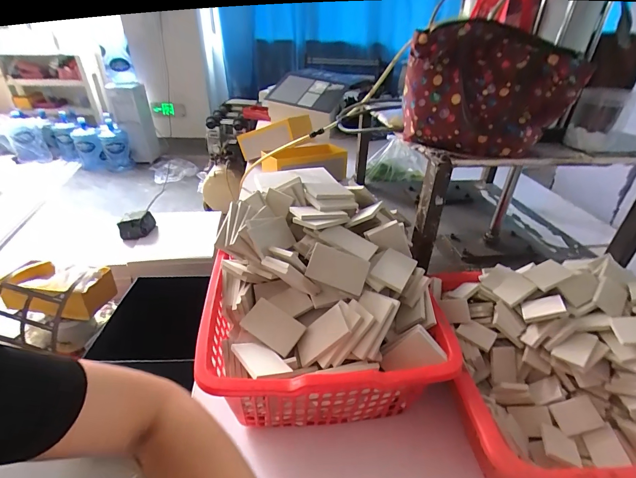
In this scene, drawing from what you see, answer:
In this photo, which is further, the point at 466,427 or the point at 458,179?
the point at 458,179

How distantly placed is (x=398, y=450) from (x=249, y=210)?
43.9cm

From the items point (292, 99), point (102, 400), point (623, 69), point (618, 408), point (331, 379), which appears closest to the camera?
point (102, 400)

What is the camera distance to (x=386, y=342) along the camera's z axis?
1.659 ft

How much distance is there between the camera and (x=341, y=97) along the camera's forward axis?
169.8 centimetres

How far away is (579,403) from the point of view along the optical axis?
459 mm

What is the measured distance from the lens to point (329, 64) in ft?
8.239

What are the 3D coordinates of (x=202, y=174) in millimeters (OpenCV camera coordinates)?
(-860, -481, 2450)

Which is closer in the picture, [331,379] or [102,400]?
[102,400]

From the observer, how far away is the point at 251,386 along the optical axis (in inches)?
15.56

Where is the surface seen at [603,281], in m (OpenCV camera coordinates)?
(0.427, 0.064, 0.493)

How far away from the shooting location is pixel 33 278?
110.6 centimetres

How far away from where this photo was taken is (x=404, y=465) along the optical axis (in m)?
0.469

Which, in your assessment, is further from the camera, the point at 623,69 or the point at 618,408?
the point at 623,69

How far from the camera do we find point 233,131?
7.353ft

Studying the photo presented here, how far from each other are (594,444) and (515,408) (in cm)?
9.3

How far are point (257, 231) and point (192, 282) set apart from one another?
687 millimetres

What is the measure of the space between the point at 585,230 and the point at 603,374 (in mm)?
772

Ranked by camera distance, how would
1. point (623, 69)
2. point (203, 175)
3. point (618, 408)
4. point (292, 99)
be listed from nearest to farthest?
point (618, 408)
point (623, 69)
point (292, 99)
point (203, 175)

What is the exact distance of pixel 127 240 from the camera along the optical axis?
150.8cm

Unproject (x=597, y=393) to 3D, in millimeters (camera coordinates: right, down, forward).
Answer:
(393, 217, 464)

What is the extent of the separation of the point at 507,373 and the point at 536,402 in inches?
1.95

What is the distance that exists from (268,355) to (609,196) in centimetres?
132.4
